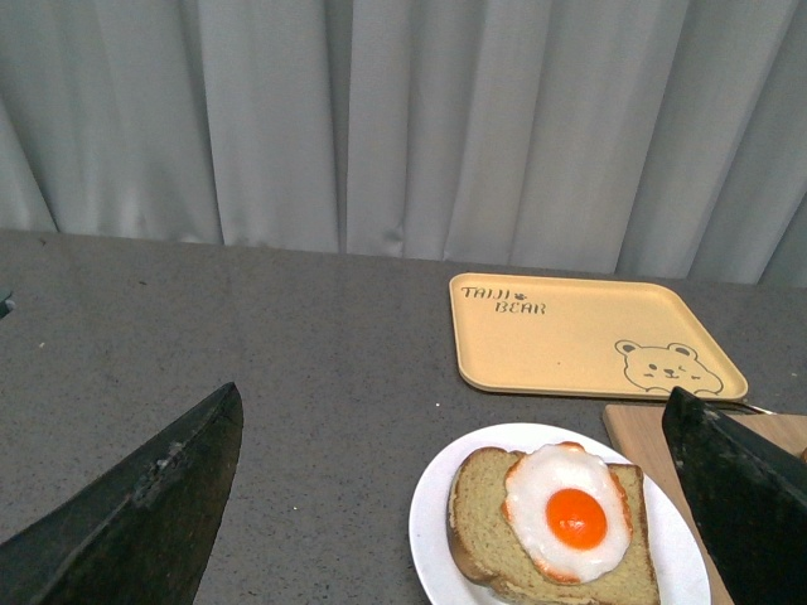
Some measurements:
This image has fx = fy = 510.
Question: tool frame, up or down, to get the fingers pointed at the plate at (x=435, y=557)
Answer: Down.

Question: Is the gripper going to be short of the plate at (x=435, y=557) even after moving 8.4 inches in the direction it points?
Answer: No.

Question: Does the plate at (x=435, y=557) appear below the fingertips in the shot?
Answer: Yes.

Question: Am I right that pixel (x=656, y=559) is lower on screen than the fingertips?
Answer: Yes.

